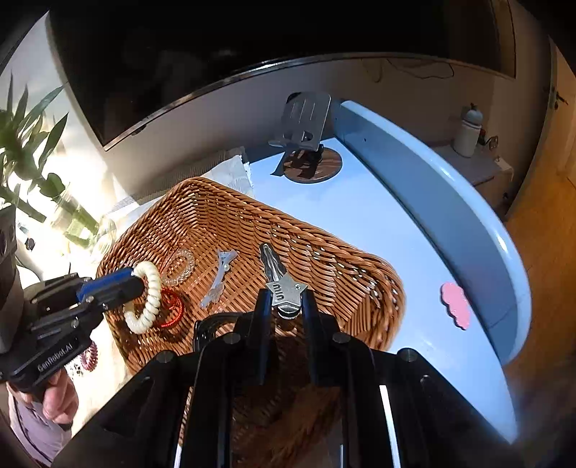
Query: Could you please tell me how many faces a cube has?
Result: Six faces
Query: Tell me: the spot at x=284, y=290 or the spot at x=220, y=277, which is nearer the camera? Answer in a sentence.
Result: Looking at the spot at x=284, y=290 and the spot at x=220, y=277, the camera sits closer to the spot at x=284, y=290.
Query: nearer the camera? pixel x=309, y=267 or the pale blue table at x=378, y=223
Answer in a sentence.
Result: Pixel x=309, y=267 and the pale blue table at x=378, y=223 differ in depth, and the closer of them is pixel x=309, y=267.
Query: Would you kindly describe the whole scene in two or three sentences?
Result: Black robotic grippers reach over a brown woven container holding several small items, including bracelet-like rings. It sits on a pale surface with a raised, curved blue side, near a large dark screen. Green leaves are visible on the left, along with part of a person's hand.
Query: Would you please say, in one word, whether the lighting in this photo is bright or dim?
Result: Bright
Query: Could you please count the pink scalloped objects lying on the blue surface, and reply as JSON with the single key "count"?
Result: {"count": 1}
